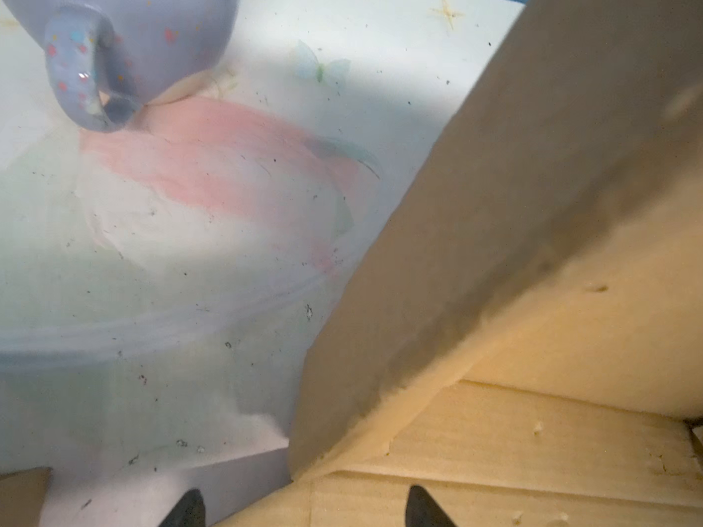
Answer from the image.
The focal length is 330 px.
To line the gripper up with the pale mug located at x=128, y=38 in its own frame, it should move 7.0 centimeters to the left and 11.9 centimeters up.
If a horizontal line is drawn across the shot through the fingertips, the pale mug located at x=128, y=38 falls above it.
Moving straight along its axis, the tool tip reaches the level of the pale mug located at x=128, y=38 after 11.0 centimeters.
